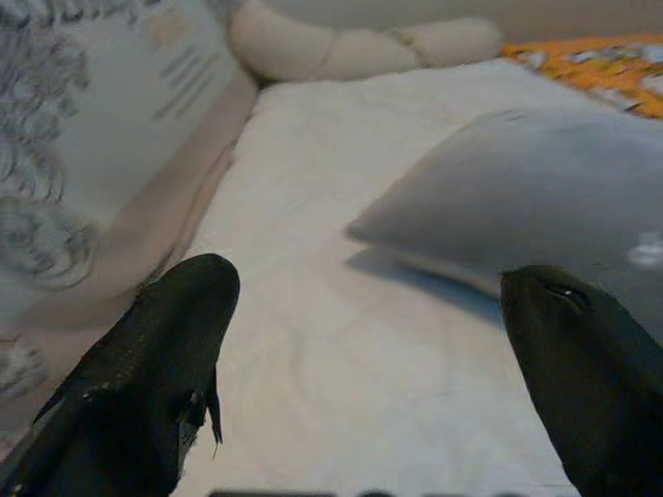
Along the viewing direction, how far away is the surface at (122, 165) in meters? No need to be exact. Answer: Looks like 0.49 m.
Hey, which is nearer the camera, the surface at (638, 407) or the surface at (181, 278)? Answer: It's the surface at (638, 407).
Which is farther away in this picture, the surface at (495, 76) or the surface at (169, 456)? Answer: It's the surface at (495, 76).
